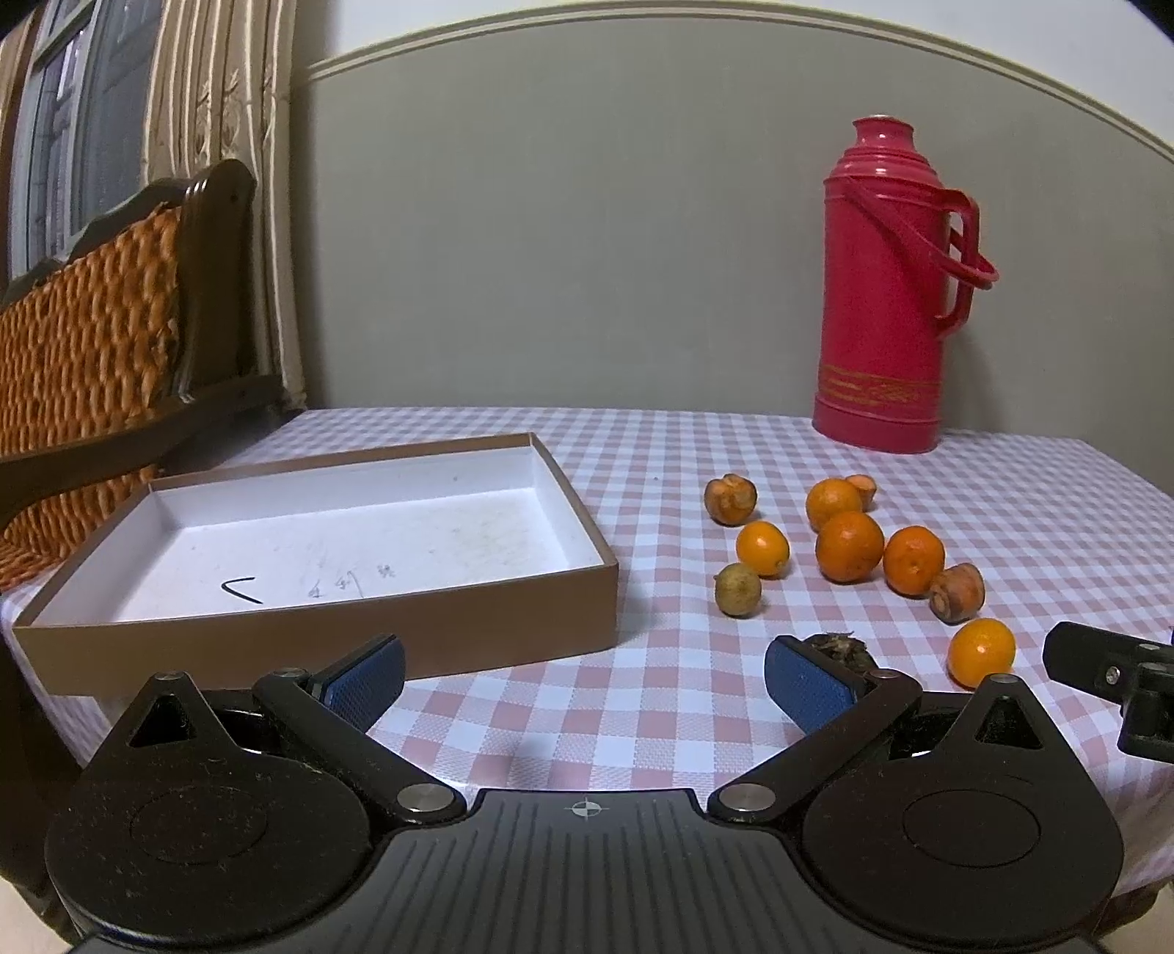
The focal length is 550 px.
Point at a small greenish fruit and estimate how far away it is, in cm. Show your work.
Location: (738, 588)
Edge pixels: (738, 563), (738, 618)
Apparent size = 618 - 563 = 55 px
Actual size ~ 2.8 cm
Depth = focal length * actual size / apparent size = 550 * 2.8 / 55 = 28.0 cm
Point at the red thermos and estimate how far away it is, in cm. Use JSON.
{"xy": [892, 294], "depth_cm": 45.1}
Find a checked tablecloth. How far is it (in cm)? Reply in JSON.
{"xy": [661, 705], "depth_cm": 21.4}
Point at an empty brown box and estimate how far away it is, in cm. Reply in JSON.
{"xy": [316, 632], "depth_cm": 20.5}
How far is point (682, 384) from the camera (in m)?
0.67
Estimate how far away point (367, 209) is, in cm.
64.1
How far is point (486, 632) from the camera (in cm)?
22.8
